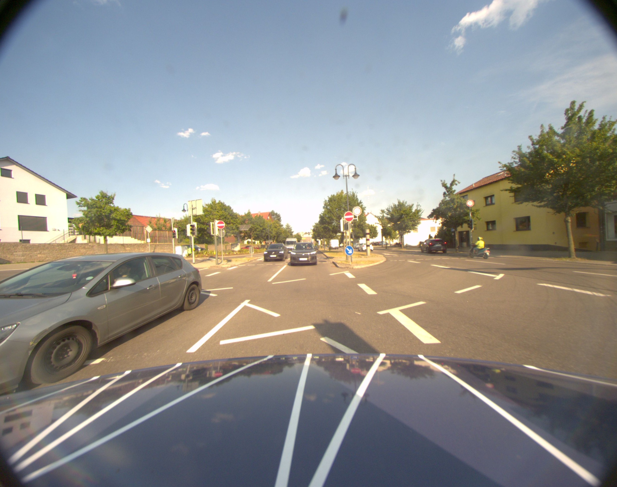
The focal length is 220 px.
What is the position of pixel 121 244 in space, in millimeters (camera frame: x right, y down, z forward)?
(-27660, -278, 31895)

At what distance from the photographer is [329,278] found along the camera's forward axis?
10132mm

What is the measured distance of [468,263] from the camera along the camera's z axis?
575 inches

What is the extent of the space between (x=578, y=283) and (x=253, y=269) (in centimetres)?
1515

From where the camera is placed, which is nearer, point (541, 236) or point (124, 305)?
point (124, 305)

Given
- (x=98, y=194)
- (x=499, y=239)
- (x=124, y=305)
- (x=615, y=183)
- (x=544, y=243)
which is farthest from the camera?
(x=499, y=239)

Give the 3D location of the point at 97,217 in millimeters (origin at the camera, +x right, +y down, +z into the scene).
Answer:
(-20339, -2754, 20736)

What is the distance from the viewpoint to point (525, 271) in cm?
1028

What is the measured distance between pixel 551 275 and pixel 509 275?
4.93 ft

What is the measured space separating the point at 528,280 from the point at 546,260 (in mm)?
9103

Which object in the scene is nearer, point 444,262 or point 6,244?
point 444,262

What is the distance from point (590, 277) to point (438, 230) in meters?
31.8

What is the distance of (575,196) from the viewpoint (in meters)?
12.4

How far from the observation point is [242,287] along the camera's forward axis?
875cm

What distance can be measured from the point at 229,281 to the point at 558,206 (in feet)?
65.9

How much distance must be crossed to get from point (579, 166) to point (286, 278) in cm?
1577

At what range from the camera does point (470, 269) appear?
11.6 meters

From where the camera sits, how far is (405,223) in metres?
34.7

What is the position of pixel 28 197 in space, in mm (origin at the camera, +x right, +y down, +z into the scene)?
(-34482, -5952, 26598)

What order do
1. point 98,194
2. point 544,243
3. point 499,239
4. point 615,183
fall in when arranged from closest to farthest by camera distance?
point 615,183 → point 544,243 → point 98,194 → point 499,239

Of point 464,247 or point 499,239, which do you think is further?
point 464,247

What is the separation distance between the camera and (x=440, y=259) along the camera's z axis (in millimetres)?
17823

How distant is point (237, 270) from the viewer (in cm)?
1402
